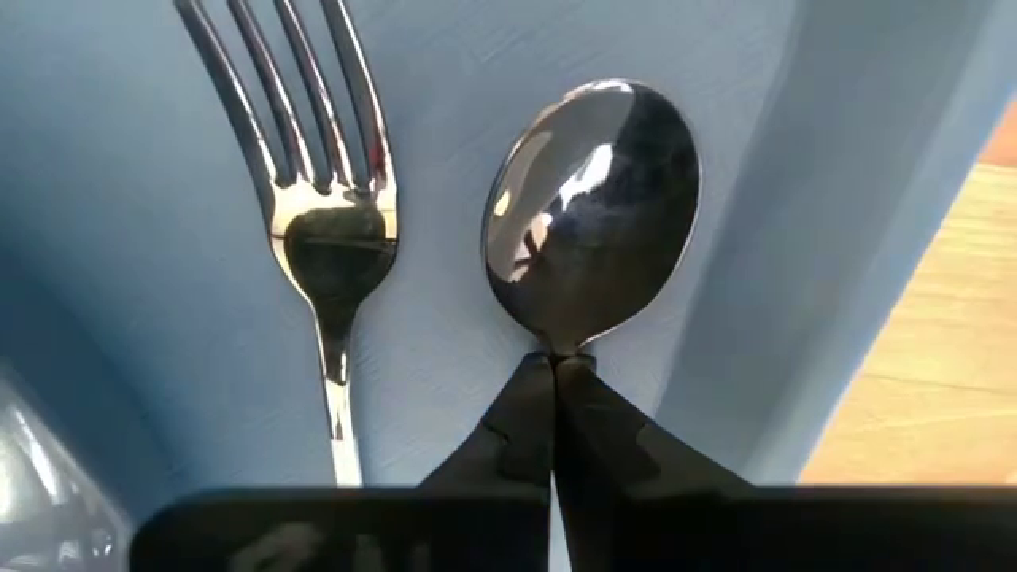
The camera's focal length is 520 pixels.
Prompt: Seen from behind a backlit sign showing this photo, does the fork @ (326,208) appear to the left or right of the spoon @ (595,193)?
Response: right

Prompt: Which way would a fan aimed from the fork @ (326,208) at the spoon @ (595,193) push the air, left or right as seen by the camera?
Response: right

